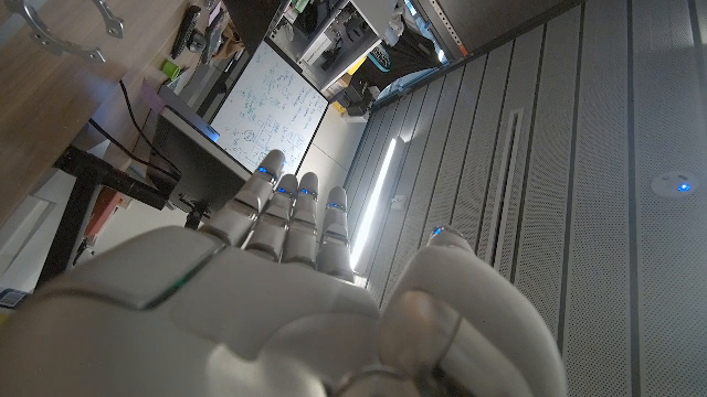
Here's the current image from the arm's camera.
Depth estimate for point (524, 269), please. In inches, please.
48.7 inches

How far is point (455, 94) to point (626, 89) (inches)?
42.7 inches

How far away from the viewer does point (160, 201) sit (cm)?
53.7 centimeters

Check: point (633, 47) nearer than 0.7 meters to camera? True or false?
false

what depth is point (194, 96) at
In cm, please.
180.3 centimeters

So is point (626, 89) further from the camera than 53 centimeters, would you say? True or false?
true

